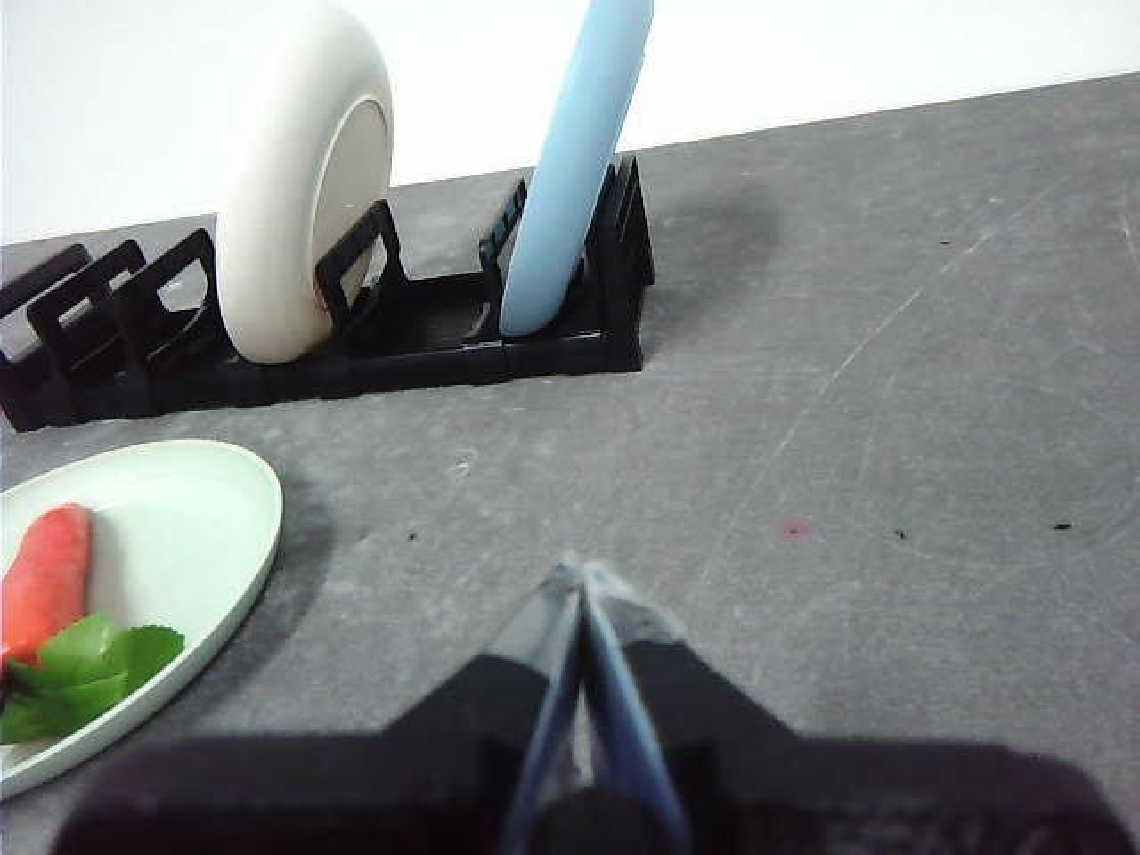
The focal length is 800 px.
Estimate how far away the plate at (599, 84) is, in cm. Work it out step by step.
Physical size ≈ 3.1 cm
Edge pixels: (539, 155), (604, 176)
Size in pixels = √((604 − 539)² + (176 − 155)²) = 68 px
Distance from the camera = focal length × physical size ÷ size in pixels = 800 × 3.1 ÷ 68 = 36.5 cm
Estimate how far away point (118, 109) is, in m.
0.818
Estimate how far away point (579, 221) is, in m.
0.368
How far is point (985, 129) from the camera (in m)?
0.609
